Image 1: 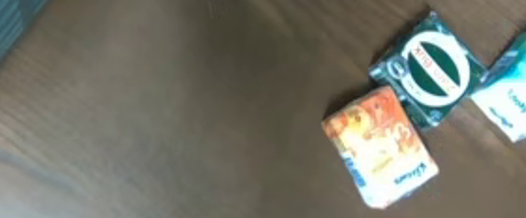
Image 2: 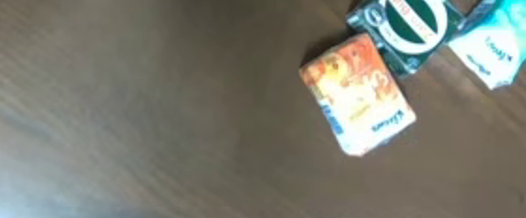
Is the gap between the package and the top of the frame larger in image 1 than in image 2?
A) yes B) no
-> A
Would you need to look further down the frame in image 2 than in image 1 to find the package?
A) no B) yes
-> A
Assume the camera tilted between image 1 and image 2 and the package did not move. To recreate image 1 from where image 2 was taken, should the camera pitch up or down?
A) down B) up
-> B
